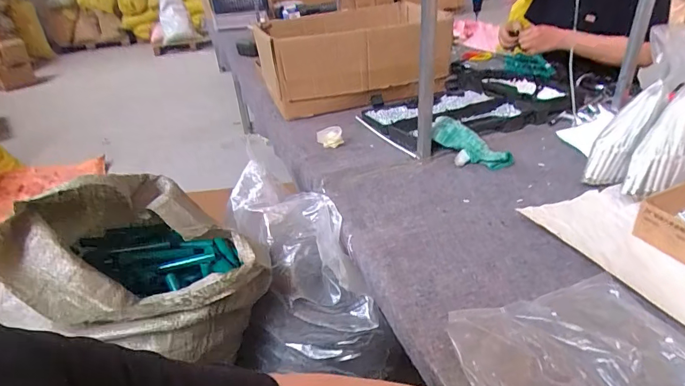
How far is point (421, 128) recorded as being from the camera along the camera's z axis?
84.5cm

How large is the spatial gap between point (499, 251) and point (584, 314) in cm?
14.5

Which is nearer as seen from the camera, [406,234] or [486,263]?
[486,263]

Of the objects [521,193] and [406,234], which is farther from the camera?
[521,193]

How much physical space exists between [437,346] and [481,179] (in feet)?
1.28

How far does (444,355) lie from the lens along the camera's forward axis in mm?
435

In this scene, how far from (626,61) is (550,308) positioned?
2.368 feet

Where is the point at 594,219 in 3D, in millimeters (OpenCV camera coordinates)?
(366, 38, 614)

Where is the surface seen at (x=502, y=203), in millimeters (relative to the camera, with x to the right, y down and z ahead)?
(259, 18, 683)

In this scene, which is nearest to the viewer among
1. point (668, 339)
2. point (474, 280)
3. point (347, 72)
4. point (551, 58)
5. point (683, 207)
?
point (668, 339)

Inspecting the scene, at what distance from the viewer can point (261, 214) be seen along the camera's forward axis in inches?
28.50

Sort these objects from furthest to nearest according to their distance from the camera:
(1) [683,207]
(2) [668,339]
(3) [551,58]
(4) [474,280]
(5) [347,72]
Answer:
(3) [551,58], (5) [347,72], (1) [683,207], (4) [474,280], (2) [668,339]

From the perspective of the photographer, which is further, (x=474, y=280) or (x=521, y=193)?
(x=521, y=193)

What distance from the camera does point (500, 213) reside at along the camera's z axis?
66.1 centimetres

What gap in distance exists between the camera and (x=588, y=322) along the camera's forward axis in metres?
0.44

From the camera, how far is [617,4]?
1281mm

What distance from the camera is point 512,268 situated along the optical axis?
0.55 metres

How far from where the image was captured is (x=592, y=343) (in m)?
0.42

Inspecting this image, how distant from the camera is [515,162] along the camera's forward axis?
31.25 inches

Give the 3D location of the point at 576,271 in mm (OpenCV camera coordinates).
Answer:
(291, 98, 526)

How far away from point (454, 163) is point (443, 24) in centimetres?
47.0

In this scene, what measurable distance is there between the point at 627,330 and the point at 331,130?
2.188 feet

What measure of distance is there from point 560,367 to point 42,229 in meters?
0.66
